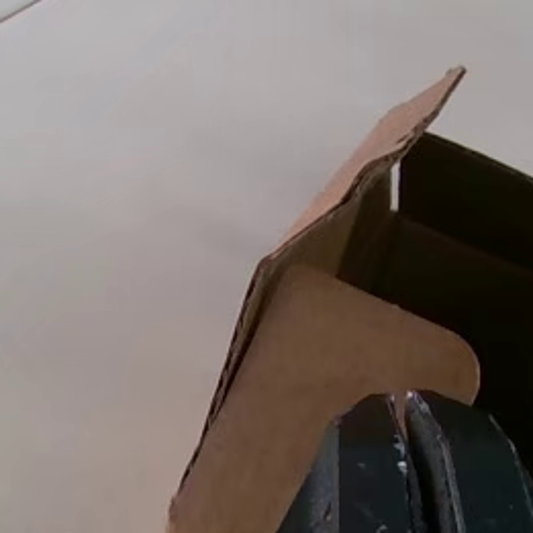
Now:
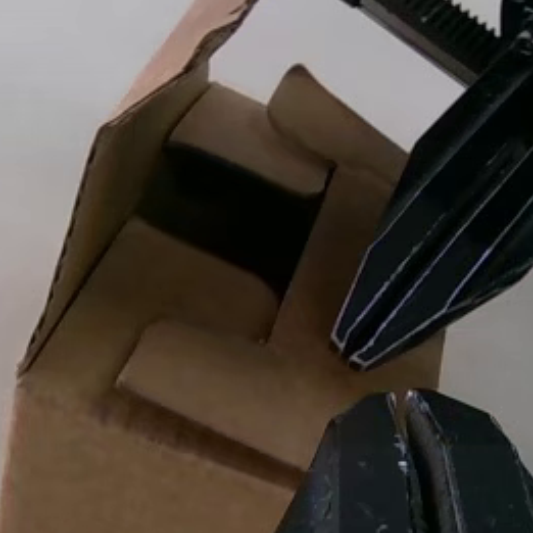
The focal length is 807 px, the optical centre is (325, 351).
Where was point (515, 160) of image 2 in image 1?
moved
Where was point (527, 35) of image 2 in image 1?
moved
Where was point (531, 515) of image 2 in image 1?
on the gripper
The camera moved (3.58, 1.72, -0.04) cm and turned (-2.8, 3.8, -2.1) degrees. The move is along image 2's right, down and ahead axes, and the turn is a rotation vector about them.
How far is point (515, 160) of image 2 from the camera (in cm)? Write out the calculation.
Match in image 1: it moved, so can't triangulate
Estimated depth: about 14.2 cm
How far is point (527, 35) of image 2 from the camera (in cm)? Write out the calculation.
Match in image 1: it moved, so can't triangulate
Estimated depth: about 15.5 cm
